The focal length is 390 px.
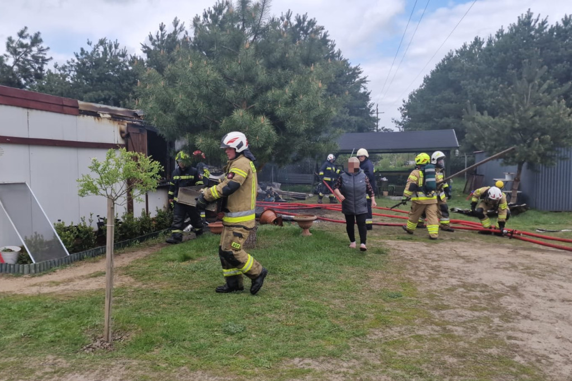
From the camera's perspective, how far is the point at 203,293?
4828 mm

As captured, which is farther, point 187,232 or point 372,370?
point 187,232

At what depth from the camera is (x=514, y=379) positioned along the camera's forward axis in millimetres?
2963

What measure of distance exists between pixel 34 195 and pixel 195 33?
4830 millimetres

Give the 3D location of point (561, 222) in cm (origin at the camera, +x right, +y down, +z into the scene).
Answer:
(782, 90, 1112)

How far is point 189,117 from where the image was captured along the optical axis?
8172 mm

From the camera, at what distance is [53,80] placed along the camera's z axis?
1806 cm

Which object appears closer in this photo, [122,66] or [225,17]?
[225,17]

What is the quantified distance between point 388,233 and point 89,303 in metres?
6.79

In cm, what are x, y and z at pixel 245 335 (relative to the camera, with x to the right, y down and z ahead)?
(-37, 134, 361)

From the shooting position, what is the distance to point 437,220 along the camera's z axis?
8594 mm

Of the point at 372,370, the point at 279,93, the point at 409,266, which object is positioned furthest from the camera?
the point at 279,93

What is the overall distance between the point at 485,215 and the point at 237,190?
7050 millimetres

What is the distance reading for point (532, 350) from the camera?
3.45 meters

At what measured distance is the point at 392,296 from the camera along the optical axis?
4816 mm

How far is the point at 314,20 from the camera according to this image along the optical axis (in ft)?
95.5

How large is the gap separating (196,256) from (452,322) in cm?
419

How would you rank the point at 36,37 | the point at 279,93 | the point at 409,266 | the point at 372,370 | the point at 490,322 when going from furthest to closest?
the point at 36,37 → the point at 279,93 → the point at 409,266 → the point at 490,322 → the point at 372,370

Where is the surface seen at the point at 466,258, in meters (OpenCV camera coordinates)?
(3.13, 1.19, 6.80)

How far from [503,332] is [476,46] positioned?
42.4 m

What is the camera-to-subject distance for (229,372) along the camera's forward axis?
2.99m

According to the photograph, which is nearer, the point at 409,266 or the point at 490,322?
the point at 490,322

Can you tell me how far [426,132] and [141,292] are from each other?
20124mm
